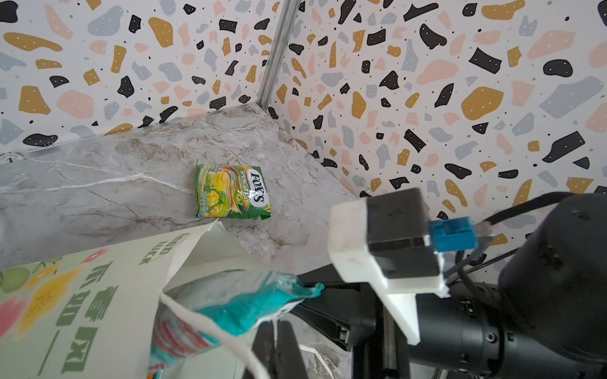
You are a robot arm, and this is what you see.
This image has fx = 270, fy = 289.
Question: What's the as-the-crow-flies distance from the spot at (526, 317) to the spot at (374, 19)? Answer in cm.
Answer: 61.7 cm.

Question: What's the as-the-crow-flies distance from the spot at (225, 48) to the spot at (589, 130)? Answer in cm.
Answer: 72.8 cm.

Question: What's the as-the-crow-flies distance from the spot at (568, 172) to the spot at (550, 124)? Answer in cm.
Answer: 9.1 cm.

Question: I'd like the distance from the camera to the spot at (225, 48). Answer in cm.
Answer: 63.3 cm.

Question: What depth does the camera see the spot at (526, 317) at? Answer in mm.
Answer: 157 mm.

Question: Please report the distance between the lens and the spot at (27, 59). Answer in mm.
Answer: 366 mm.

